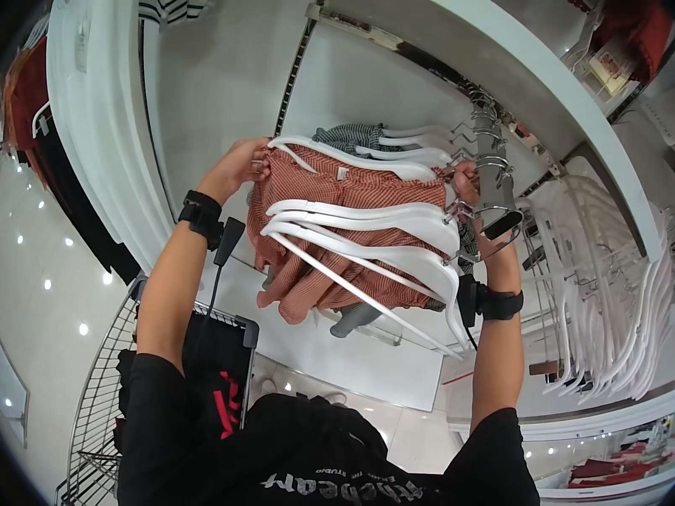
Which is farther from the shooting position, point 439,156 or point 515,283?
point 439,156

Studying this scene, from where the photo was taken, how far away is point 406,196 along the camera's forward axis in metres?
0.34

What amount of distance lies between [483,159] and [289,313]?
58.1cm

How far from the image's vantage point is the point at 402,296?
48.1cm

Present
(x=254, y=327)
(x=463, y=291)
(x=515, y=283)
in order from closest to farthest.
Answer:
(x=515, y=283) < (x=463, y=291) < (x=254, y=327)

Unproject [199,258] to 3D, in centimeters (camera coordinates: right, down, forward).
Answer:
(-17.6, 0.7, 29.6)

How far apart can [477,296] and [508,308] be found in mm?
48

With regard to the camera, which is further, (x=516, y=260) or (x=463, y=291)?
(x=463, y=291)

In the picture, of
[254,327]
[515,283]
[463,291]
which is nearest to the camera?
[515,283]

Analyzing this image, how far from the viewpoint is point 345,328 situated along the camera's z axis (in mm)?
759

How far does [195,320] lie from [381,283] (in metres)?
0.52

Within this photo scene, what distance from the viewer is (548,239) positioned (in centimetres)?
34.5

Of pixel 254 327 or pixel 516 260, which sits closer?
pixel 516 260

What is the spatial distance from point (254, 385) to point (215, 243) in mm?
1123

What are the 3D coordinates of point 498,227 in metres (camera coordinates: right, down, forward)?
(0.123, -0.019, 0.171)

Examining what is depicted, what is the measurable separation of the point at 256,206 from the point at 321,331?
87.5 centimetres

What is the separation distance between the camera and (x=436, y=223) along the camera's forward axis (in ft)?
0.91

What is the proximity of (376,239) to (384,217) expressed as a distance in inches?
4.77

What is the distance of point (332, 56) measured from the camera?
0.40m

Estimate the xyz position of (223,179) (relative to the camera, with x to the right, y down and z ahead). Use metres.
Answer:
(-0.159, -0.100, 0.323)

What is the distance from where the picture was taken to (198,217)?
29.1cm

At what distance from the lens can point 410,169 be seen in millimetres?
310

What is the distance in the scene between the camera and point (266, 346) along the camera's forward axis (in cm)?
114.0
